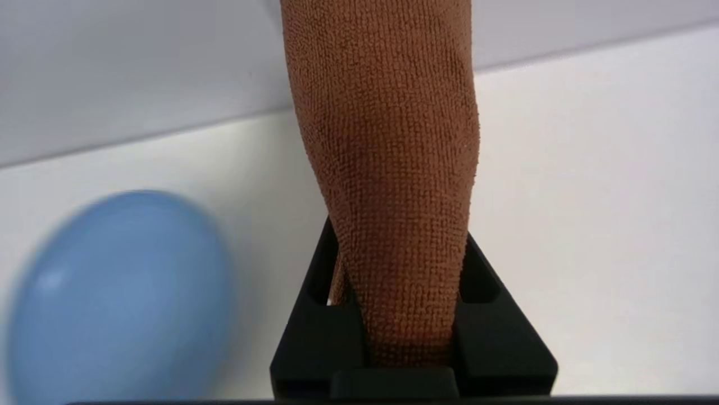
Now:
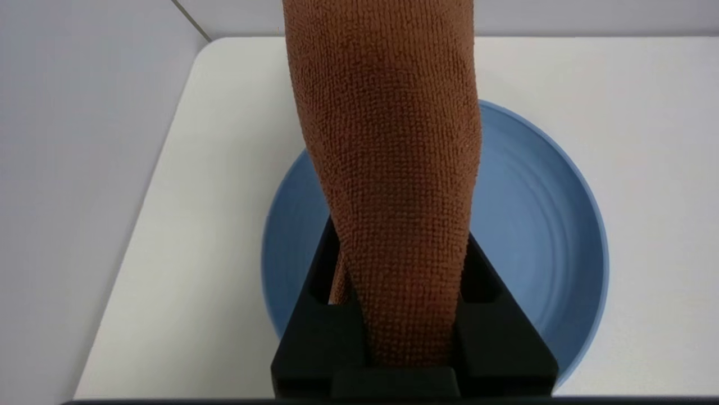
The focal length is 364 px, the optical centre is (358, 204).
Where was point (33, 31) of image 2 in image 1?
out of view
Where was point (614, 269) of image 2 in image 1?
[271, 286]
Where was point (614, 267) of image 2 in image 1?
[271, 284]
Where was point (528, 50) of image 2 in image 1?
[214, 136]
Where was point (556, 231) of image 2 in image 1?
[226, 270]
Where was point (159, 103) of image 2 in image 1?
out of view
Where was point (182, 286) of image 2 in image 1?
out of view
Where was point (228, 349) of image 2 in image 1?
out of view
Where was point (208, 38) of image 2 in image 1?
out of view
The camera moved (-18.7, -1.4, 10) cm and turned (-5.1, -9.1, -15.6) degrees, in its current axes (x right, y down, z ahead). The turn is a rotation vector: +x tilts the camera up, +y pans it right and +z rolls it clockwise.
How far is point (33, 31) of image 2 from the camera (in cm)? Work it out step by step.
Match in image 1: out of view, so can't triangulate
Depth by eye: about 22.6 cm
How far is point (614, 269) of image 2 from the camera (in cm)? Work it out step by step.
Match in image 1: (271, 286)
Lens distortion: small
Without the rotation = (271, 286) rotated by (5.1, 9.1, 15.6) degrees = (317, 234)
Shift in x = 317 - 614 = -297 px
Pixels from centre = 317 - 358 = -41 px
Depth = (focal length * move right - pixels from centre * move ahead) / shift = (364 * (-18.7) - (-41) * 10) / (-297) = (-6806.8 - (-410)) / (-297) = -6396.8 / (-297) = 21.5 cm
